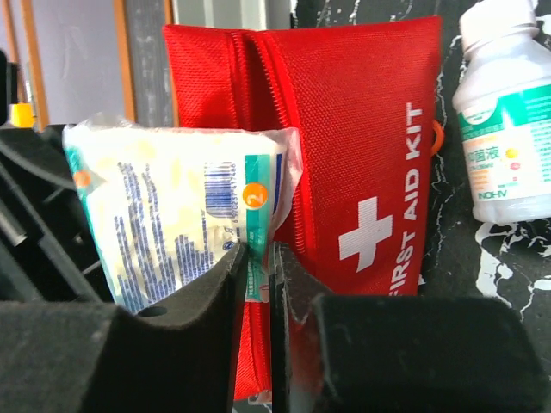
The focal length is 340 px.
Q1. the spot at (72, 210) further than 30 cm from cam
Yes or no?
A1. no

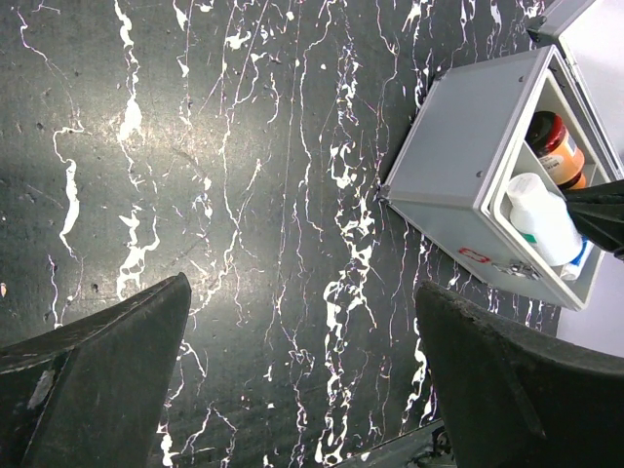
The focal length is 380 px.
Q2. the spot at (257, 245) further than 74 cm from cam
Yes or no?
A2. no

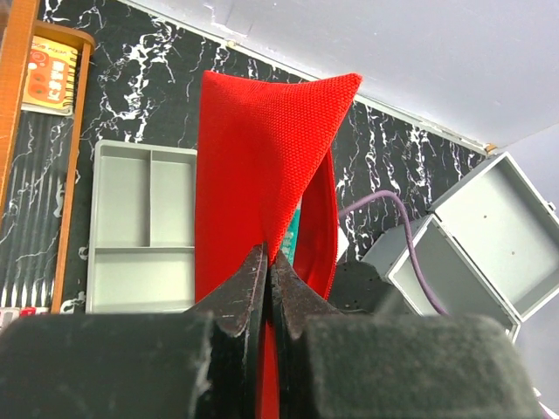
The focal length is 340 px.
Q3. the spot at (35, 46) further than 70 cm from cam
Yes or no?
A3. no

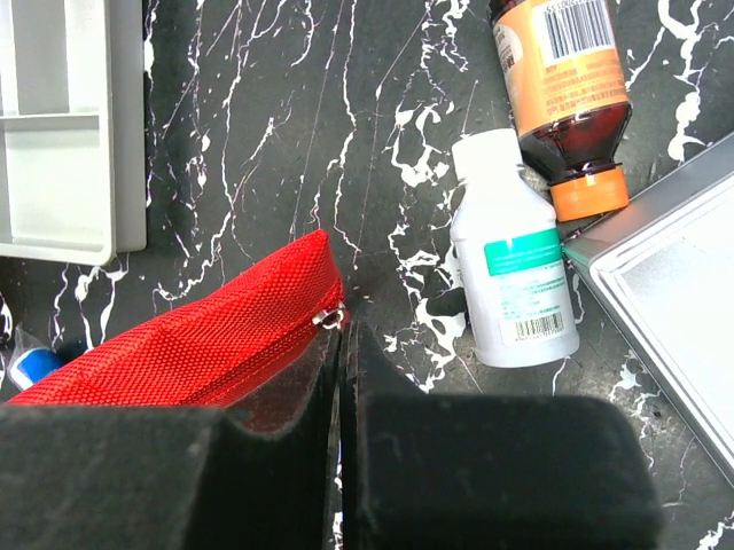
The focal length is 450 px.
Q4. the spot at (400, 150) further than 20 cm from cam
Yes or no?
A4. yes

